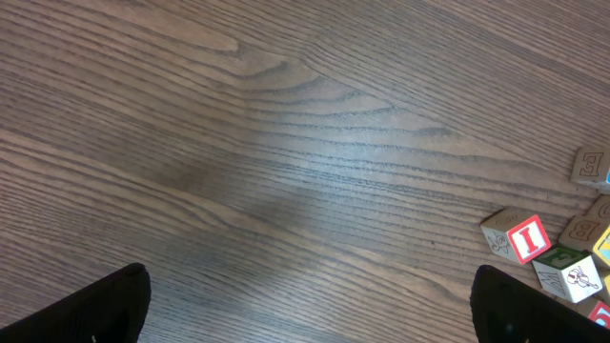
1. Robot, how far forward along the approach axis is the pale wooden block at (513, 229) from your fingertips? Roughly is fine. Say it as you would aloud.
Five inches
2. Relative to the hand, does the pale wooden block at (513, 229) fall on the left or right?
Right
